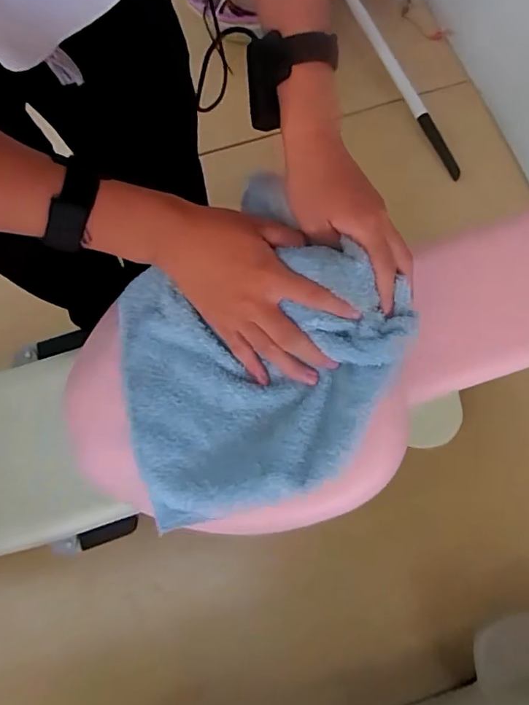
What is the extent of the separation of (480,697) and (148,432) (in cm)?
66.8

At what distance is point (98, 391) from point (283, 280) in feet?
0.755

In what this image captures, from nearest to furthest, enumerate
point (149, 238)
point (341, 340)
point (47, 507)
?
point (149, 238), point (341, 340), point (47, 507)

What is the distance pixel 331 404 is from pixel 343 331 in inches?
2.26

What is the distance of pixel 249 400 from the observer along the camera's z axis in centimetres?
41.4

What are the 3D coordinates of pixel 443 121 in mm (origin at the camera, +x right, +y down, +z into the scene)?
(498, -643, 1329)

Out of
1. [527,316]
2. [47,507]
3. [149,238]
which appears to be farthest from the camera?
[47,507]

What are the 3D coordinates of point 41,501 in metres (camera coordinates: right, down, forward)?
(-0.328, 0.212, 0.836)

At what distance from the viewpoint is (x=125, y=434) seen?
51.2 cm

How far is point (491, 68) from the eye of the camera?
43.51 inches

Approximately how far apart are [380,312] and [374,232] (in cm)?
6.0

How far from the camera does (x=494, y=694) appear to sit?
2.510ft

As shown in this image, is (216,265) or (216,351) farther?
(216,351)

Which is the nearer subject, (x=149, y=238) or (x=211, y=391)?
(x=149, y=238)

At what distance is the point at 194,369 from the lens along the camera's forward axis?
421mm

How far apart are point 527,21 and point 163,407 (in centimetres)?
113.6

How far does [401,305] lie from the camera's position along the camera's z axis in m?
0.388

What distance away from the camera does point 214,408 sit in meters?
0.419

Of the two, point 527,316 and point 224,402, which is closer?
point 224,402

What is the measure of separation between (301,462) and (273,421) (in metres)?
0.037

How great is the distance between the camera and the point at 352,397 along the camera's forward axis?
392 mm

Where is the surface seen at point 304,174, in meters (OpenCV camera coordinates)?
(0.030, -0.133, 0.368)

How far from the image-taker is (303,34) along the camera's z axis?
33.6 cm
